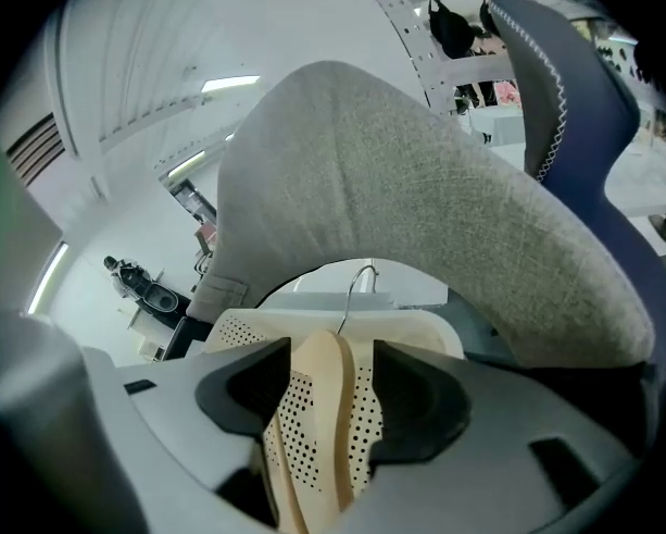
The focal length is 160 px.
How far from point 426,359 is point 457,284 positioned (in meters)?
0.099

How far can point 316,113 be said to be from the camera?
12.6 cm

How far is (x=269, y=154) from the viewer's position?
0.608ft

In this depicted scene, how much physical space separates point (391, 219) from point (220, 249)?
280 millimetres

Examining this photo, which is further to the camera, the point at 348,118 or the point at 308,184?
the point at 308,184

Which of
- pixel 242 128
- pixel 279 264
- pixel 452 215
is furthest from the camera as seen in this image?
pixel 279 264

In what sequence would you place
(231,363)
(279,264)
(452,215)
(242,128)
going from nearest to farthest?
(231,363) < (452,215) < (242,128) < (279,264)

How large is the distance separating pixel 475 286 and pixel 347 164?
163mm

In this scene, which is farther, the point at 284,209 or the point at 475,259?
the point at 284,209

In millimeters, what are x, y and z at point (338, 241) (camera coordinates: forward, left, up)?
(238, -8, 37)

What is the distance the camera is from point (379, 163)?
0.403 ft

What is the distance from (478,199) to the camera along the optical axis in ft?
0.237

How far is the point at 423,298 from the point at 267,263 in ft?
2.074

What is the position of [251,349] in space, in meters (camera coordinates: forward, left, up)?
(0.071, 0.040, -0.041)

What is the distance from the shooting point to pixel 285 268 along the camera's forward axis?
295mm

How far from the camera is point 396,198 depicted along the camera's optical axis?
5.29 inches

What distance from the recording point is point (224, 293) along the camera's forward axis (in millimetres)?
272

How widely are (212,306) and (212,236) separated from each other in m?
3.358

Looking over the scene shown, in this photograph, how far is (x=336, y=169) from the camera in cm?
16.1

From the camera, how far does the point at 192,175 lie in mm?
3339

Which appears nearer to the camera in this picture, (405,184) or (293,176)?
(405,184)

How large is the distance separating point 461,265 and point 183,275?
368.9 cm

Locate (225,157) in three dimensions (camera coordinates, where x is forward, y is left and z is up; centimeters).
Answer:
(20.3, 17.3, 17.4)
